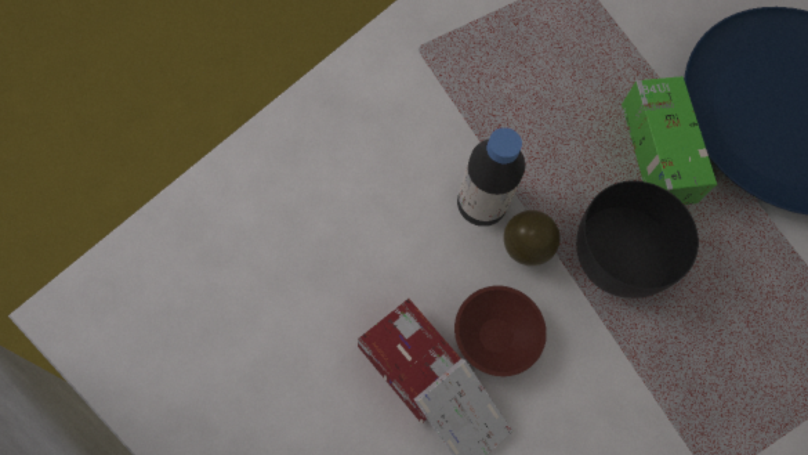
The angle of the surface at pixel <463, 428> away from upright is 61°.
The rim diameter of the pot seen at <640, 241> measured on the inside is 11 cm.
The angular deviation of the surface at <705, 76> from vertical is 70°.
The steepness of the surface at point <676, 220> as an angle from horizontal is 84°.
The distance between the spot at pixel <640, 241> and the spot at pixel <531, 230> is 14 cm.
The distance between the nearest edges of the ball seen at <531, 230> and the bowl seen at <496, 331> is 3 cm.
